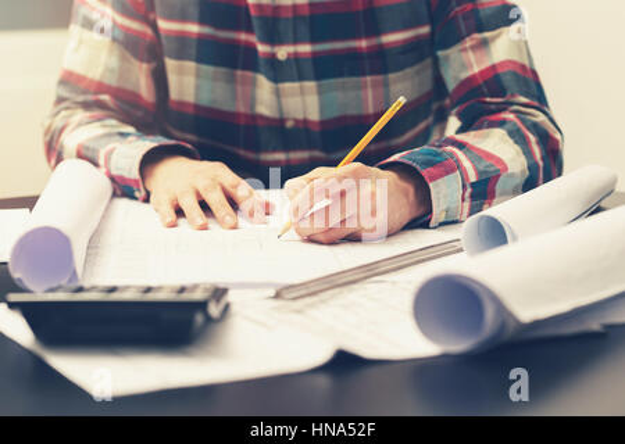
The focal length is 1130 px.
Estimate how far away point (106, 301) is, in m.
0.866
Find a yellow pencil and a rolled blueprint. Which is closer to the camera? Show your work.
Yellow pencil: at (363, 142), depth ~ 122.9 cm
Rolled blueprint: at (539, 210), depth ~ 105.6 cm
Comparison: 105.6 < 122.9
Answer: rolled blueprint
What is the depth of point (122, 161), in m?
1.394
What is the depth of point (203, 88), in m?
1.640
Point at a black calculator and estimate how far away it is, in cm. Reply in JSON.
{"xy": [121, 312], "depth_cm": 87.0}
